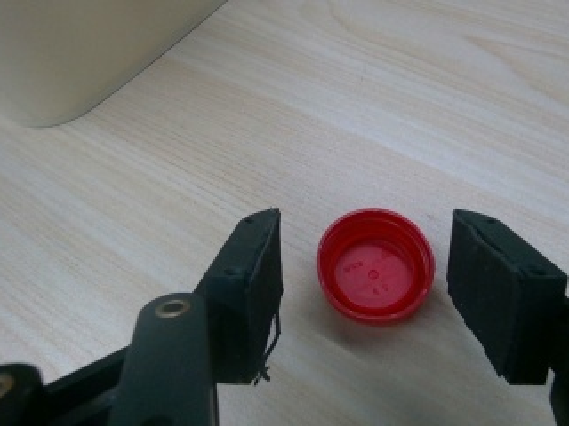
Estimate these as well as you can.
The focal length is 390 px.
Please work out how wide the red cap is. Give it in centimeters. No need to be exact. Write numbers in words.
Three centimetres.
